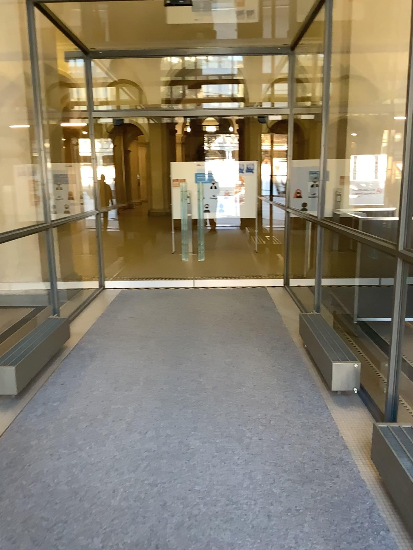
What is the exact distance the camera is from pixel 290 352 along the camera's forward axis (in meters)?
4.12

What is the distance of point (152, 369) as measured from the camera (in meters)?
3.79

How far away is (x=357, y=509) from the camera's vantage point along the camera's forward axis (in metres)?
2.16

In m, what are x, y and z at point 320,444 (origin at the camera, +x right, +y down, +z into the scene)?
(0.67, 1.03, 2.67)

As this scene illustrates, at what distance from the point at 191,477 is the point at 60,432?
0.95m

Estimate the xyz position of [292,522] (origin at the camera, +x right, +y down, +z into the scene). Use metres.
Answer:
(0.40, 1.16, 2.09)

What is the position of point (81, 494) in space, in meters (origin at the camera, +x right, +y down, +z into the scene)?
(-0.62, 1.14, 2.30)

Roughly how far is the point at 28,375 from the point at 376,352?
2589 millimetres

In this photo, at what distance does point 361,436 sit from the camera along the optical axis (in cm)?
273

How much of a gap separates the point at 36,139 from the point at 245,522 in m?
3.89

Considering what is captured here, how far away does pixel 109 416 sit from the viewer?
3033mm

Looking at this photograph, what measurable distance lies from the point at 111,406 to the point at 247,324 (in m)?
2.07

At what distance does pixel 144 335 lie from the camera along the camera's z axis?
15.1 ft

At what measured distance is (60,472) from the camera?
2463 millimetres

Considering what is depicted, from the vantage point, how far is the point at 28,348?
358 cm

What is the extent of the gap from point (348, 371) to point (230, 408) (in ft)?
2.82

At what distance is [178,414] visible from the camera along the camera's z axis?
306cm

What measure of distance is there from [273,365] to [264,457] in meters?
1.32
